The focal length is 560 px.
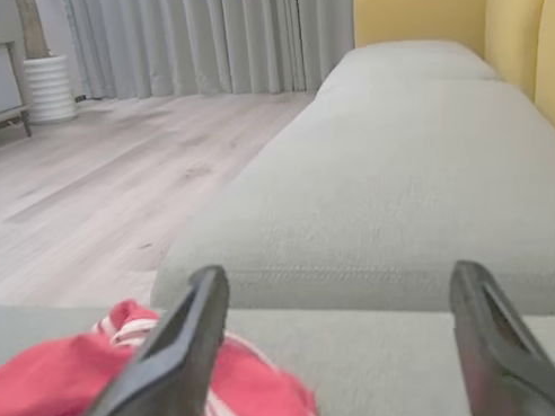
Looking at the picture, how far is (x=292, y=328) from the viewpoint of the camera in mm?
387

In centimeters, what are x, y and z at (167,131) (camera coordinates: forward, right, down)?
(290.0, -54.8, -38.3)

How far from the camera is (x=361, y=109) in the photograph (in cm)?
112.8

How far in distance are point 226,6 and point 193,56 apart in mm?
398

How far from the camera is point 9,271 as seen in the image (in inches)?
58.14

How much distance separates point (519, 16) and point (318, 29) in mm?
2130

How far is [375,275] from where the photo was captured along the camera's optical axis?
558 millimetres

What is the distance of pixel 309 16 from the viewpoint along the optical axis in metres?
3.56

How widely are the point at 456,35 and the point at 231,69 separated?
65.94 inches

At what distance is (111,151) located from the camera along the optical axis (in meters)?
2.58

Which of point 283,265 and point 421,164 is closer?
point 283,265

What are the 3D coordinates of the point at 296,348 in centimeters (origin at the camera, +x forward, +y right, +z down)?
(36.2, 1.2, 9.3)

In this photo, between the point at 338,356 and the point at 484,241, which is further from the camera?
the point at 484,241

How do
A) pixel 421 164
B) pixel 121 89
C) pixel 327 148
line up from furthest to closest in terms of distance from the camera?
pixel 121 89, pixel 327 148, pixel 421 164

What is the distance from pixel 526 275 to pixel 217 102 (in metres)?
3.19

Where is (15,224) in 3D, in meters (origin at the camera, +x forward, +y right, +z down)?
(1.794, -0.803, 0.055)

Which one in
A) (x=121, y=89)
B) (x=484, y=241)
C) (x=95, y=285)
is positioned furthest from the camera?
(x=121, y=89)

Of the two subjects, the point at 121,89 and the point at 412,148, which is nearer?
the point at 412,148

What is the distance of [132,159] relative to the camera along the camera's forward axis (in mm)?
2426

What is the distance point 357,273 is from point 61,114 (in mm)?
3130

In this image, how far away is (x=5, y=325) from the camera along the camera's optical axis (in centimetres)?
44.7

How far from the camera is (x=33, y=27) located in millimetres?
3287

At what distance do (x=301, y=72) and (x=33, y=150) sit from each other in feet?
5.68
